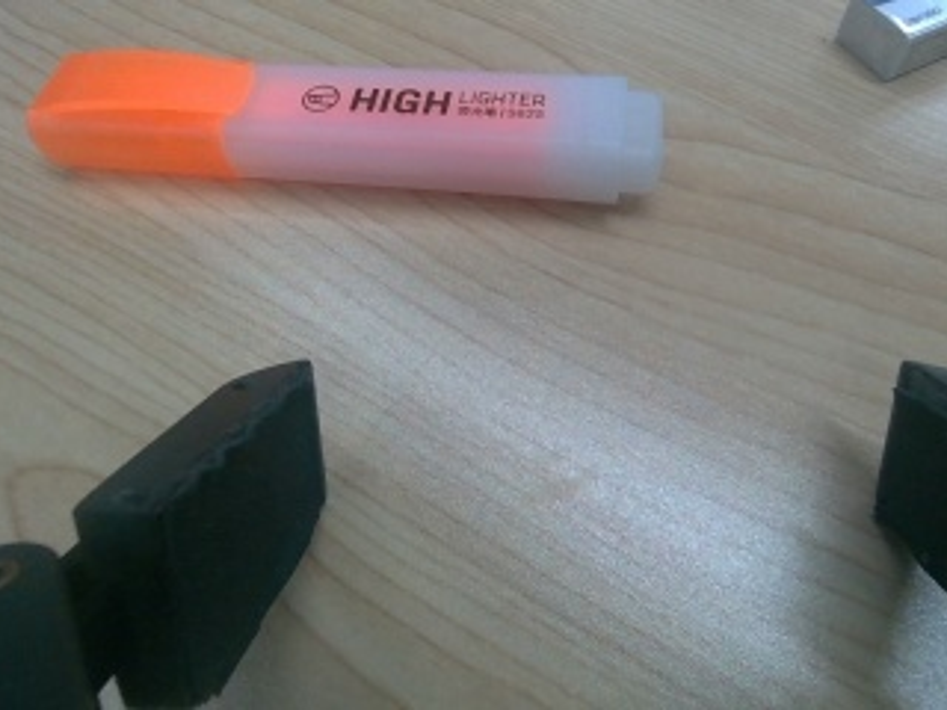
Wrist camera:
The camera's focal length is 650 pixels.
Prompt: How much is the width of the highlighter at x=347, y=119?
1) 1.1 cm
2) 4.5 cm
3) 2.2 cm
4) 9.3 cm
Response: 3) 2.2 cm

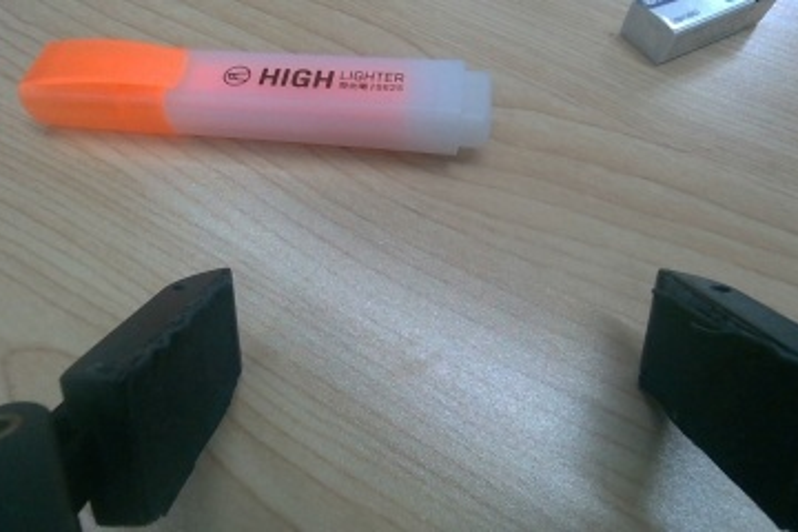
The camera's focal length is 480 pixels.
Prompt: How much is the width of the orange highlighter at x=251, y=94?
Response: 2.2 cm

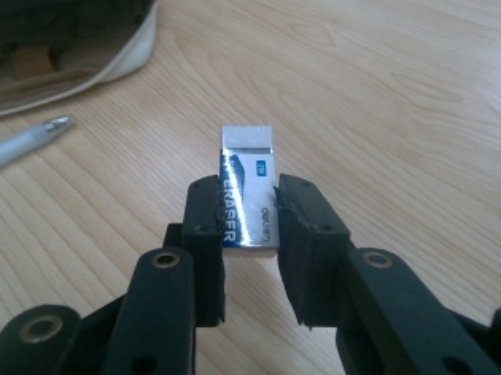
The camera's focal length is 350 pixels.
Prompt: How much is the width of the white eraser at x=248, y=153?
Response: 1.4 cm

